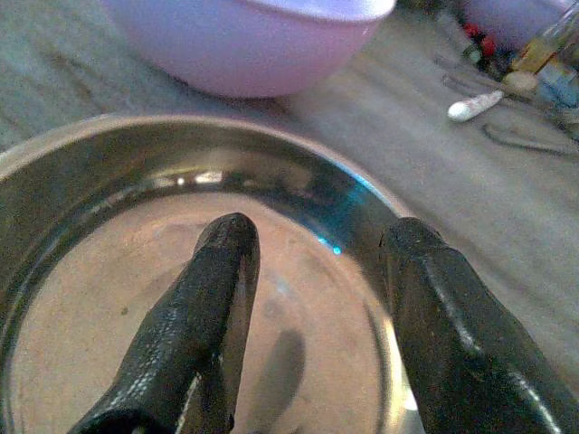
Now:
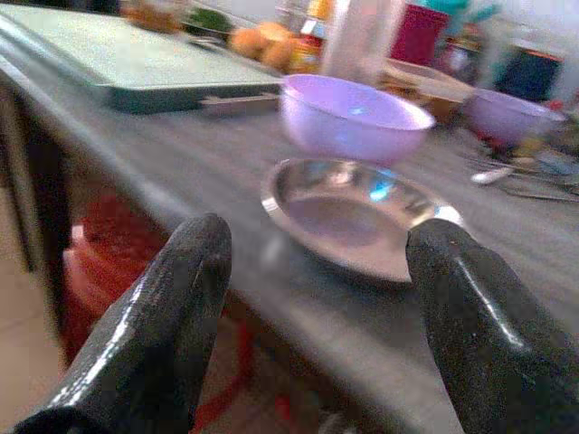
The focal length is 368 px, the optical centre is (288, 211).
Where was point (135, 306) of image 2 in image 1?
on the gripper
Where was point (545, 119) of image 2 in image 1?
[567, 13]
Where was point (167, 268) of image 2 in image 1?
on the gripper
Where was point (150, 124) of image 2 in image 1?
out of view
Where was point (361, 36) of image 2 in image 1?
out of view
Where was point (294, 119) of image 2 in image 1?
out of view
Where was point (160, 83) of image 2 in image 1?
out of view
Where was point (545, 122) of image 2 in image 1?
[567, 18]
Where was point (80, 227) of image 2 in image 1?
out of view
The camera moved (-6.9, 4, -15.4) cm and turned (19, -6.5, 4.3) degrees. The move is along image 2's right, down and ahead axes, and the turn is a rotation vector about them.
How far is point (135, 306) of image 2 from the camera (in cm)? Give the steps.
Same point in image 1: it moves with the camera, so can't triangulate
Estimated depth ≈ 6.1 cm
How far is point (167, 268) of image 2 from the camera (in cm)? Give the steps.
Same point in image 1: it moves with the camera, so can't triangulate
Estimated depth ≈ 6.9 cm
